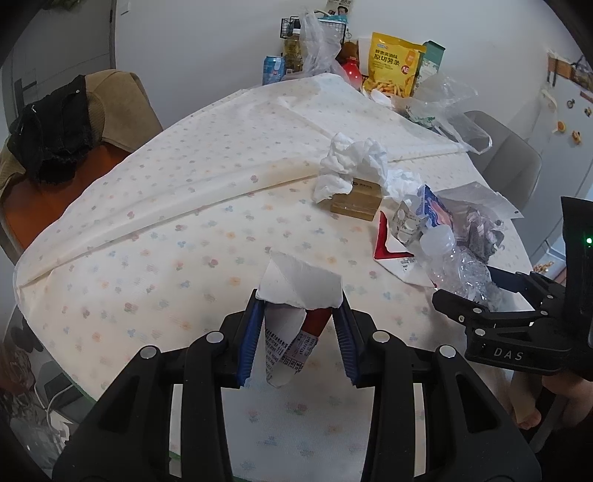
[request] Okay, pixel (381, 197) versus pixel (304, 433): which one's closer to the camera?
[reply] pixel (304, 433)
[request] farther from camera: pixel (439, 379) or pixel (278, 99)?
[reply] pixel (278, 99)
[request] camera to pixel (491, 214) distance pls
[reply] 0.183 m
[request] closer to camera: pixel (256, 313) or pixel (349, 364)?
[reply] pixel (349, 364)
